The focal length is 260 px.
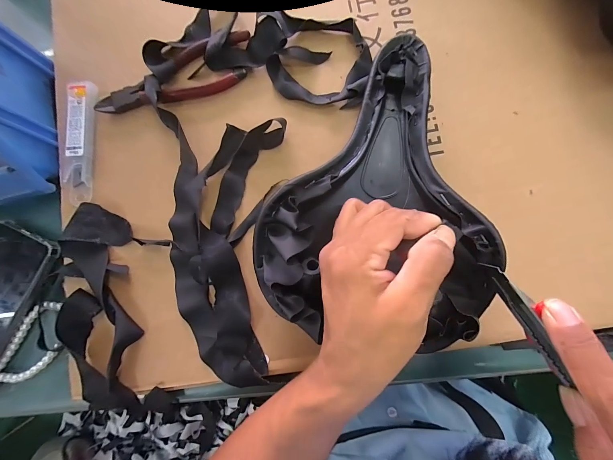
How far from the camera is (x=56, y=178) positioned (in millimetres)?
265

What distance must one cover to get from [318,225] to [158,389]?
21.4 cm

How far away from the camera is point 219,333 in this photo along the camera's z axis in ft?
0.74

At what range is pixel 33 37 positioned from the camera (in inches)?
15.18

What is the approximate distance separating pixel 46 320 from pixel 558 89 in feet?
1.78

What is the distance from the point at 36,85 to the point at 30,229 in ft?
0.51

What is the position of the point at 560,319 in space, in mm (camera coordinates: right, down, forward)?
(130, 46, 132)

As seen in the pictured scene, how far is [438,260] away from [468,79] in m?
0.25

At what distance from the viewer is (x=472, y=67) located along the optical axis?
0.869ft

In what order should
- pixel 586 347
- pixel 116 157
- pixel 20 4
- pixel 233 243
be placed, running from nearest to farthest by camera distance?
pixel 586 347
pixel 233 243
pixel 116 157
pixel 20 4

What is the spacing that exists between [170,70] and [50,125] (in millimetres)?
146

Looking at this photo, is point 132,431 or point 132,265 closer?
point 132,265

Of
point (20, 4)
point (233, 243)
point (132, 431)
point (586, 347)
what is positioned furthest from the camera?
point (132, 431)

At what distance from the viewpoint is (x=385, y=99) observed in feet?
0.71

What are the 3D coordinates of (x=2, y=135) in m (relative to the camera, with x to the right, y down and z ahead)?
(-0.268, -0.083, 0.228)

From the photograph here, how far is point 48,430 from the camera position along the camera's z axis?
3.296 feet

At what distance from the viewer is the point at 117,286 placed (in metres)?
0.25

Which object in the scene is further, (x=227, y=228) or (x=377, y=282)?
(x=227, y=228)

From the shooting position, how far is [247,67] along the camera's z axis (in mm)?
261

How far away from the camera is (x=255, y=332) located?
232 millimetres

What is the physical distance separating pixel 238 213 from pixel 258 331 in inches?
4.33

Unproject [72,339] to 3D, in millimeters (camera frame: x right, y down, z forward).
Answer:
(-207, 97, 230)

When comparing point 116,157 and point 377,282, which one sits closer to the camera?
point 377,282
